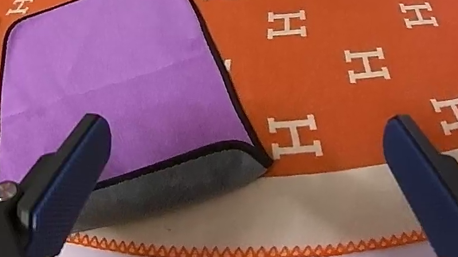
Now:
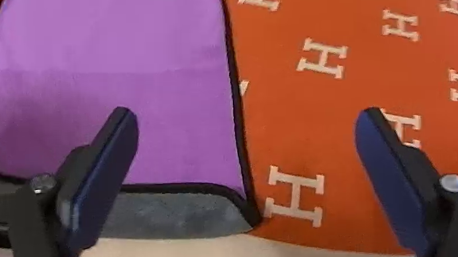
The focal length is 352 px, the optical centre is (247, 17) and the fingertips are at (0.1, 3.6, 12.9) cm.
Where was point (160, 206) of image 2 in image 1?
[186, 172]
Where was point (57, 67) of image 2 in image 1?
[69, 93]
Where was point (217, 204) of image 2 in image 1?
[232, 156]
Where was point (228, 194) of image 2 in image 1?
[239, 146]
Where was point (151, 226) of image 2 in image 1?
[183, 191]
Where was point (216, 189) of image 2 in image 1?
[228, 145]
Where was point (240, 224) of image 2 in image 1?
[256, 167]
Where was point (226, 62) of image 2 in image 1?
[208, 49]
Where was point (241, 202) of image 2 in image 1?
[251, 150]
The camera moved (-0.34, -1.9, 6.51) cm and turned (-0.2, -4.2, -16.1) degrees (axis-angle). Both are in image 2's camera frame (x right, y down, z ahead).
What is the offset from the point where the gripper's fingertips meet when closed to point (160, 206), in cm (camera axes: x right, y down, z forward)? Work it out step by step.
Match in image 1: (186, 172)
Lens distortion: too large to triangulate
Depth by eye ≈ 21.9 cm
Right of the camera ≈ -6.1 cm
Down from the camera ≈ 13.5 cm
From the fingertips = (right, down, depth) − fingertips = (-6.1, 13.5, 21.9) − (0.1, 3.6, 12.9) = (-6.2, 9.9, 9.0) cm
Is that point where the fingertips would close? no
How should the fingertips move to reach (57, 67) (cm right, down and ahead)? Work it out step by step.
Match in image 1: (69, 93)
Lens distortion: significant, but it mostly cancels in the depth
Corrected for the turn = (69, 93) rotated by (0.2, 4.2, 16.1) degrees = (87, 42)
Disparity in x = 87 − 57 = 30 px
Pixels from centre = 87 − 247 = -160 px
Depth = (focal length × move right − pixels from centre × move ahead) / disparity = (352 × (-0.34) − (-160) × 6.51) / 30 = (-119.68 − (-1041.6)) / 30 = 921.92 / 30 = 30.7 cm
Right of the camera ≈ -18.6 cm
Down from the camera ≈ 4.9 cm
From the fingertips = (right, down, depth) − fingertips = (-18.6, 4.9, 30.7) − (0.1, 3.6, 12.9) = (-18.7, 1.3, 17.8) cm
Is that point where the fingertips would close? no
